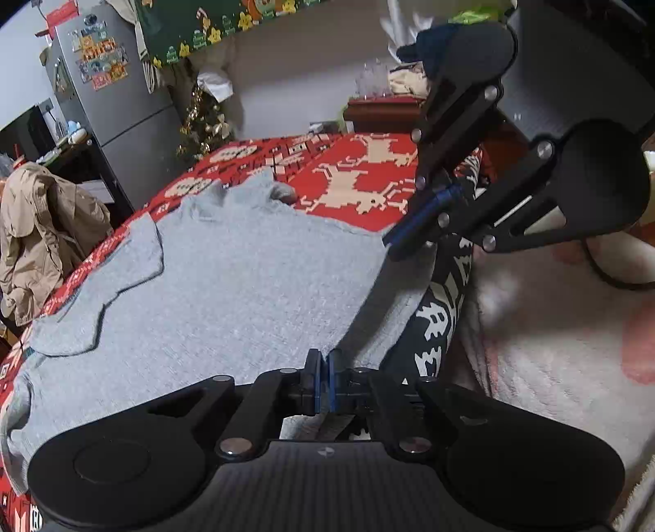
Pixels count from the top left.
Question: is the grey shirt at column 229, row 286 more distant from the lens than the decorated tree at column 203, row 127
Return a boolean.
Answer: false

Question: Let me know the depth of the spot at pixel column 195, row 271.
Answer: about 0.289 m

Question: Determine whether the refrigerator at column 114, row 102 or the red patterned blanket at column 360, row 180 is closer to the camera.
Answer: the red patterned blanket

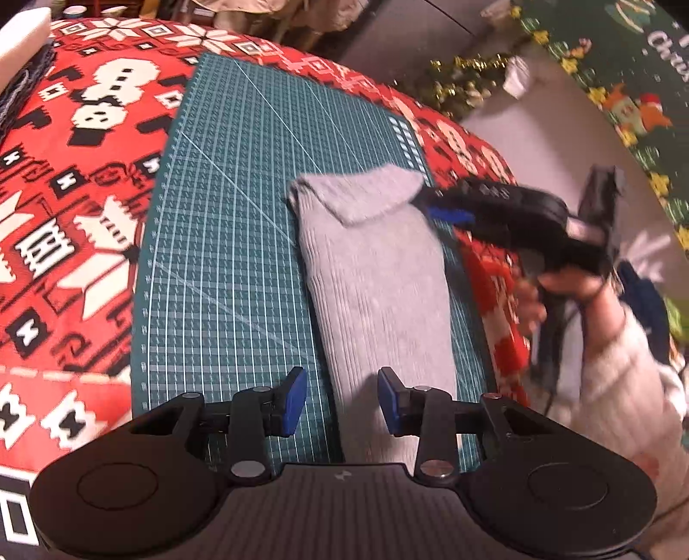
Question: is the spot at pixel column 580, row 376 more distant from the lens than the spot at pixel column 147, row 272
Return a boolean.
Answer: true

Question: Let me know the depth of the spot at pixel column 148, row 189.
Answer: about 0.180 m

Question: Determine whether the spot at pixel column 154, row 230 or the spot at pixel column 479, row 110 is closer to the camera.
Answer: the spot at pixel column 154, row 230

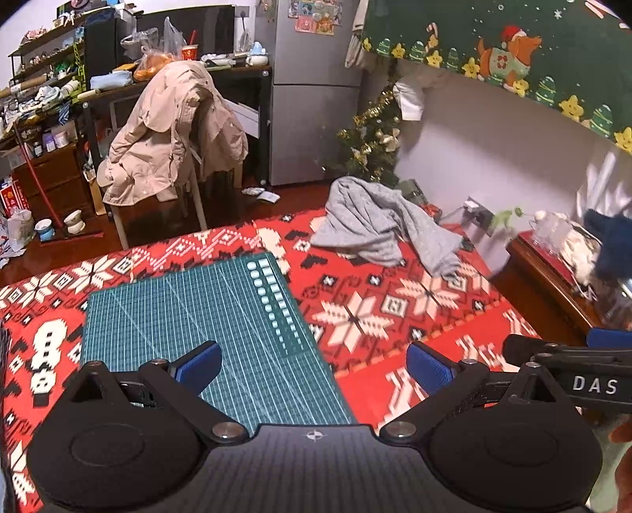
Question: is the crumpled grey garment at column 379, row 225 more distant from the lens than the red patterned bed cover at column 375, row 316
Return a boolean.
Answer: true

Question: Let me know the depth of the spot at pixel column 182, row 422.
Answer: about 0.058 m

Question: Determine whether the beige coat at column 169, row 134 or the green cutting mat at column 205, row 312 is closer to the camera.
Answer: the green cutting mat

